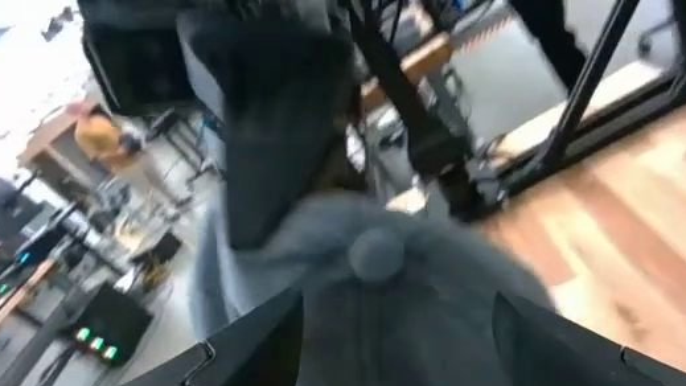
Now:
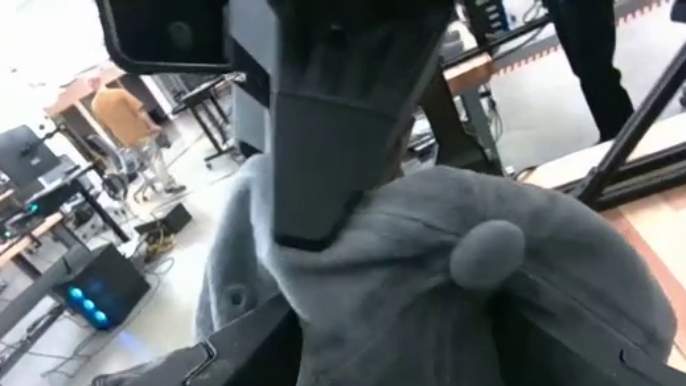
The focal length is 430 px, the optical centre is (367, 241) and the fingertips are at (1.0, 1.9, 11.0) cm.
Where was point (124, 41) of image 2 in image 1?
[117, 93]
